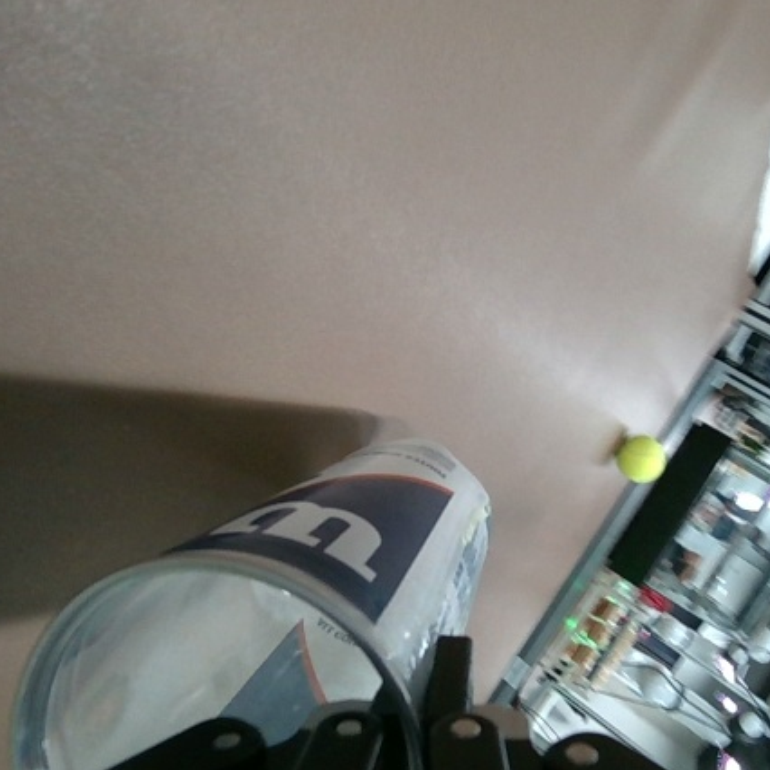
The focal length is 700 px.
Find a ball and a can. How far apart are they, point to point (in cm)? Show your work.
Ball: pixel (640, 458), depth: about 98.6 cm
Can: pixel (315, 600), depth: about 12.4 cm
Difference across the image: about 26.0 cm
Depth difference = 98.6 - 12.4 = 86.2 cm
Total distance = sqrt(difference across the image^2 + depth difference^2) = sqrt(26.0^2 + 86.2^2) = 90.0 cm
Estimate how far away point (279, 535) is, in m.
0.140
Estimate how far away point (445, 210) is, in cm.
26.4
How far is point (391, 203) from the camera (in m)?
0.233
